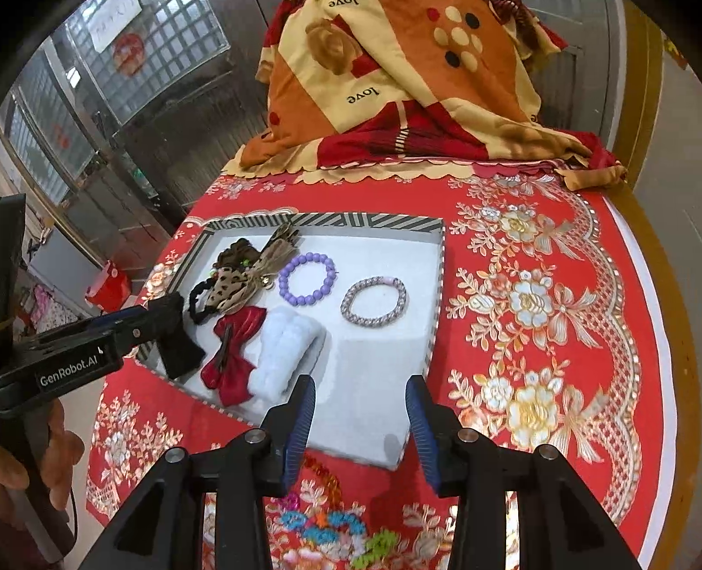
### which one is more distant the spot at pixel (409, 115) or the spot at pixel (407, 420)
The spot at pixel (409, 115)

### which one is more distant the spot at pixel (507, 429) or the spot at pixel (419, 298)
The spot at pixel (419, 298)

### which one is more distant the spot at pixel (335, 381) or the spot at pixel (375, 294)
The spot at pixel (375, 294)

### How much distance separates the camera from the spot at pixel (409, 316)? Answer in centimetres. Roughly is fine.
25 cm

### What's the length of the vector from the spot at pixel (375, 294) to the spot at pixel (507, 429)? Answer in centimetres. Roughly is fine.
17 cm

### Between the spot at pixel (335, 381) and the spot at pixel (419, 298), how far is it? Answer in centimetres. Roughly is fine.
11 cm

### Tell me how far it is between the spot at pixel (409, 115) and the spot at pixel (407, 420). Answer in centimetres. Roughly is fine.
47 cm

